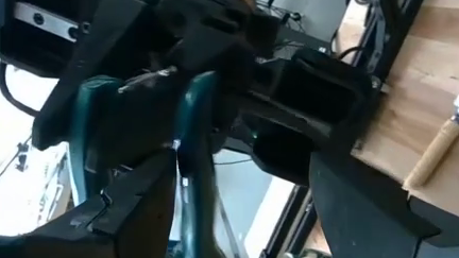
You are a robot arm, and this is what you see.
Operator: Which way must you shift to be aligned with the pale wooden handle: left or right?
Robot: That's right.
Operator: Robot self-check: advance 0.1 meters in gripper direction; still short of the pale wooden handle?
Robot: yes
